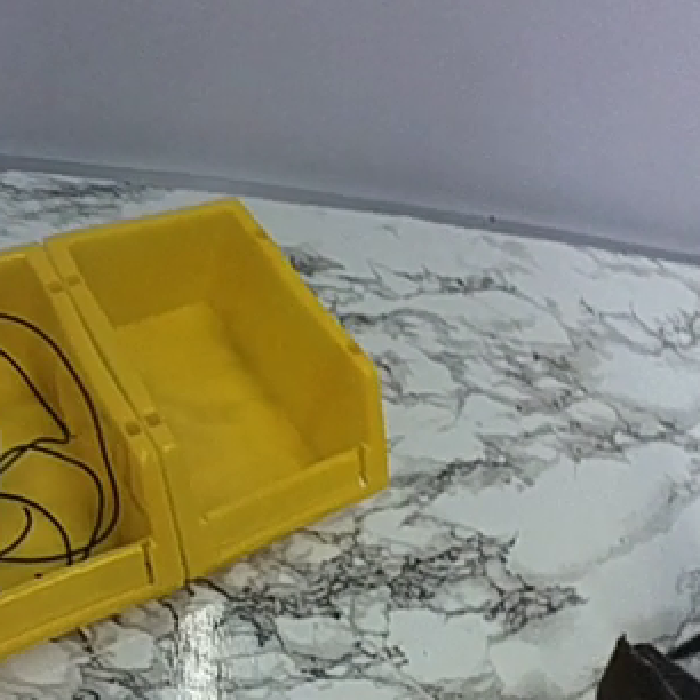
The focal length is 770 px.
max dimension of the yellow plastic bin at (x=250, y=390) (inches) = 7.1
